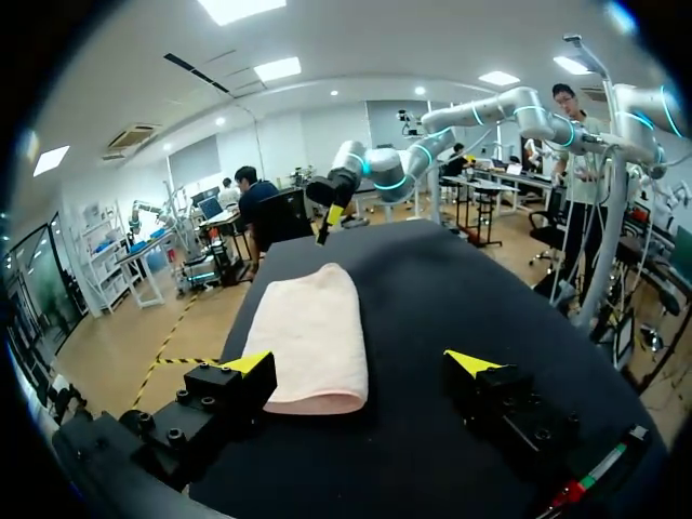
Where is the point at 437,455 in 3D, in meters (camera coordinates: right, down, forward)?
(0.094, 0.216, 0.185)

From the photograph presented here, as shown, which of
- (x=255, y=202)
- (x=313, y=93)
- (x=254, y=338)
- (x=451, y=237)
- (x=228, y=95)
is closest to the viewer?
(x=254, y=338)

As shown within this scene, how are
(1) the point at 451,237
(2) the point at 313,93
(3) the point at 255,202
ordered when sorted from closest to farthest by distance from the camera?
(1) the point at 451,237, (3) the point at 255,202, (2) the point at 313,93

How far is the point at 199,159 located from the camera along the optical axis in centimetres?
359.1

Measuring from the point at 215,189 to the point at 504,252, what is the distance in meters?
5.150

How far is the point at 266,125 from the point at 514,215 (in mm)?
4884

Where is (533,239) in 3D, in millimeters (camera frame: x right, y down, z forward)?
(2426, -389, 2418)

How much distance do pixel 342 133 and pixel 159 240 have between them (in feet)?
11.719

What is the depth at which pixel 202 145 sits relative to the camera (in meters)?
3.453

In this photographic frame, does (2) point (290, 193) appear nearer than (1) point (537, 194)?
Yes

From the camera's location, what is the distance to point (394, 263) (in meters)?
0.615

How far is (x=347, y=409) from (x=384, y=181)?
1.843ft

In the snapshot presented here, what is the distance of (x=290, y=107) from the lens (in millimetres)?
3259

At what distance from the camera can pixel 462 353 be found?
320mm

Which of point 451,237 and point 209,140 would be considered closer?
point 451,237

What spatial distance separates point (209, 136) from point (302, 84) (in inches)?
92.84

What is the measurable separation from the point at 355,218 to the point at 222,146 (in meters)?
3.342

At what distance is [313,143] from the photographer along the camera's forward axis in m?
3.835

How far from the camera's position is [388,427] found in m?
0.232

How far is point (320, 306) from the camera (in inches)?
17.70

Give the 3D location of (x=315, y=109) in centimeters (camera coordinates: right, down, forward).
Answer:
(-75.4, -296.9, 350.8)

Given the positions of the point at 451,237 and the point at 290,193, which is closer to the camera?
the point at 451,237

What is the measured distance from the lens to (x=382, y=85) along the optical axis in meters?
2.896
